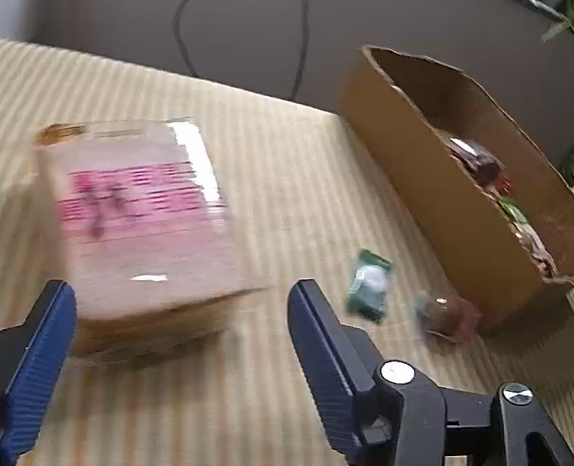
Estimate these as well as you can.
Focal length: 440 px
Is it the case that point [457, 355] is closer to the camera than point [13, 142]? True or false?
False
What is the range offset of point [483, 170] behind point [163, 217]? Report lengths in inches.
7.9
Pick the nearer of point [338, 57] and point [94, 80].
point [94, 80]
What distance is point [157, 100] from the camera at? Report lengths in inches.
11.5
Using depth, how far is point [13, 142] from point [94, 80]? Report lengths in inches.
3.6
